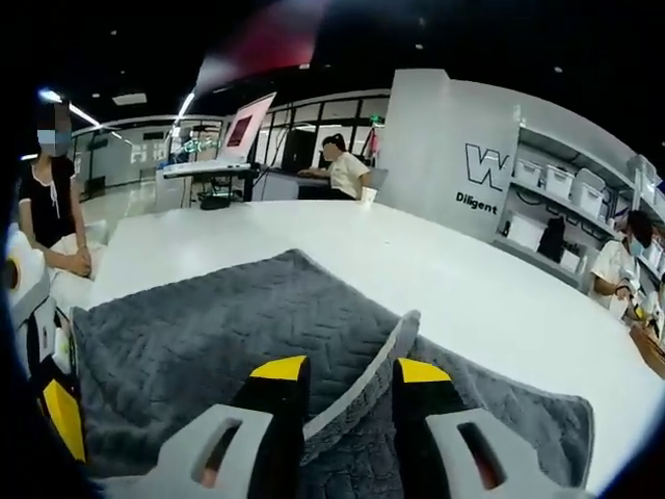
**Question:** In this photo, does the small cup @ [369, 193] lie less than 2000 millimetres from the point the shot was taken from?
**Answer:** Yes

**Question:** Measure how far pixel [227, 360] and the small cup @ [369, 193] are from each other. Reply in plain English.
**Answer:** 938 millimetres

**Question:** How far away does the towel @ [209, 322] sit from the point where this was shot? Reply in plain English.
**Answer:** 167 millimetres.

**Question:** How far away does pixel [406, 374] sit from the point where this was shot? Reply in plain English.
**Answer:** Its depth is about 85 millimetres.

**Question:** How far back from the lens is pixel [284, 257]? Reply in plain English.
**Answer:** The camera is 308 millimetres from pixel [284, 257].

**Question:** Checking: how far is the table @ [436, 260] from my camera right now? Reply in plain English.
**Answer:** That's 474 millimetres.

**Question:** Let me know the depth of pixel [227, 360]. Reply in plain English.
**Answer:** It's 139 millimetres away.

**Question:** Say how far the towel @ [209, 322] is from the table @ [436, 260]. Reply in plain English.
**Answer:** They're about 457 millimetres apart.

